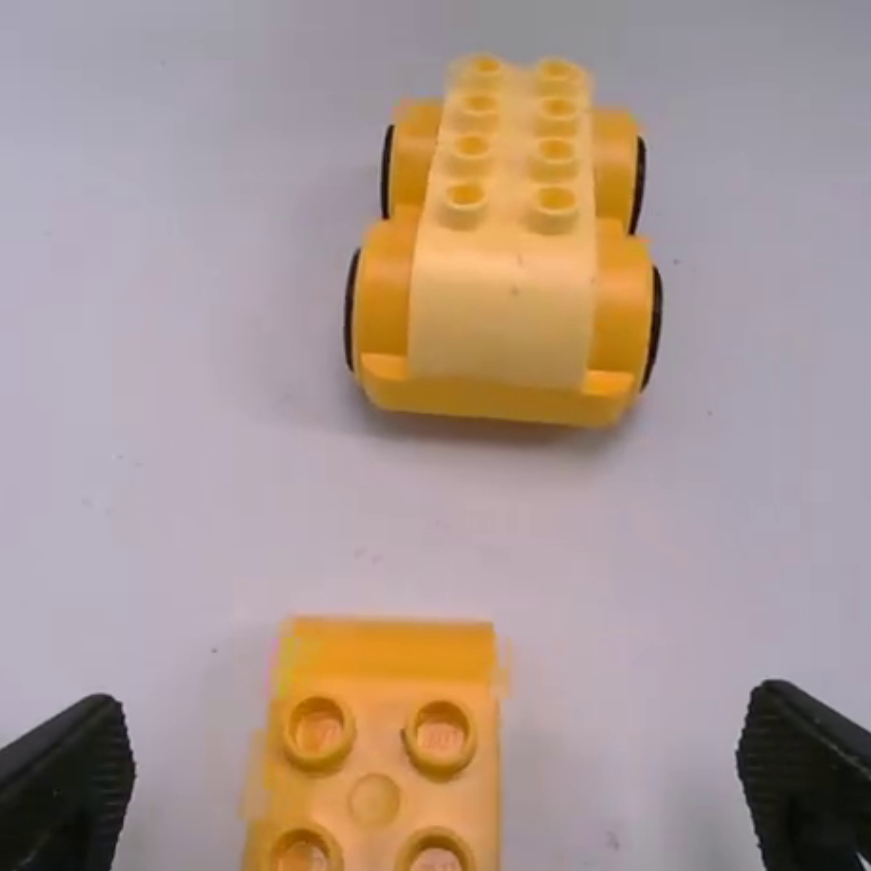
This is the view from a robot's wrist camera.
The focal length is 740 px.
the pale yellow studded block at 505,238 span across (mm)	31
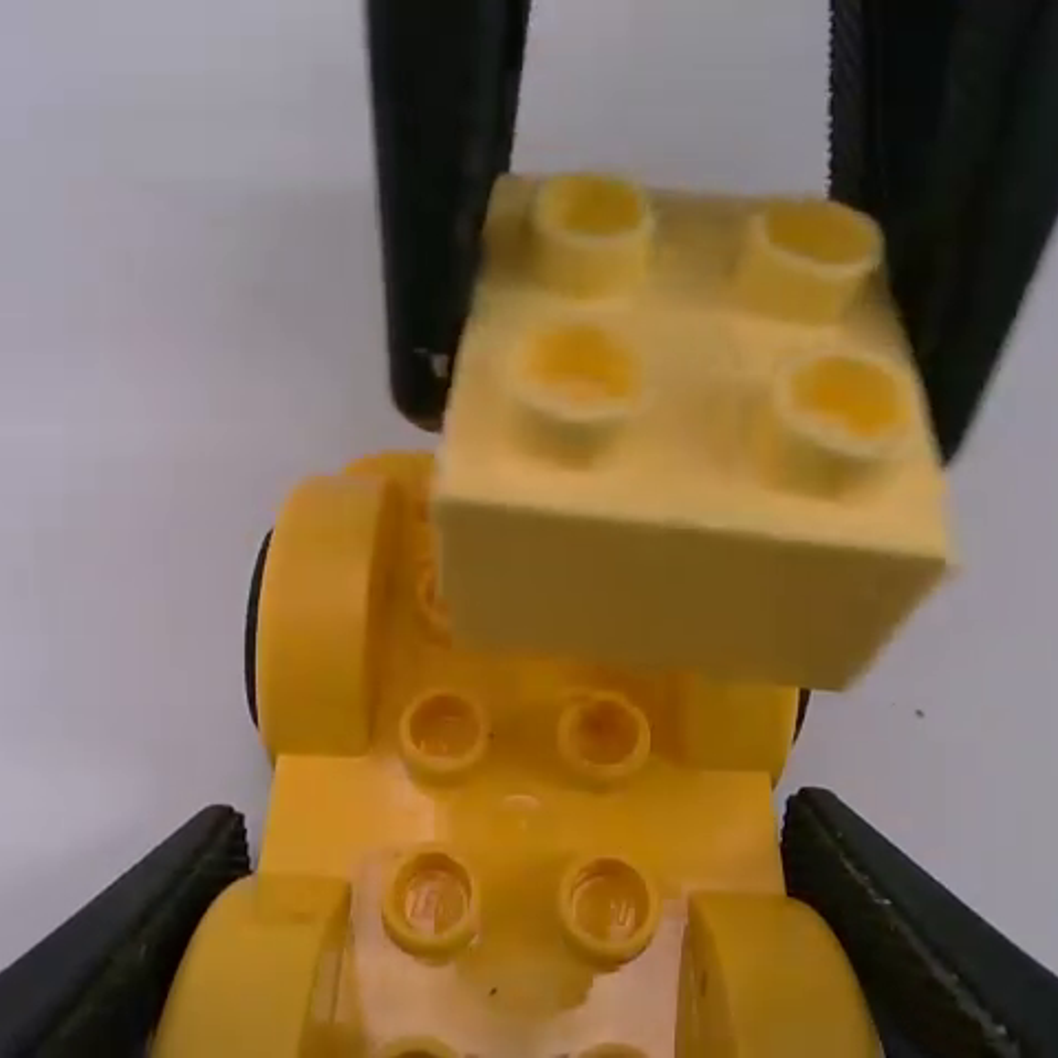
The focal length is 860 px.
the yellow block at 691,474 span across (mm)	32
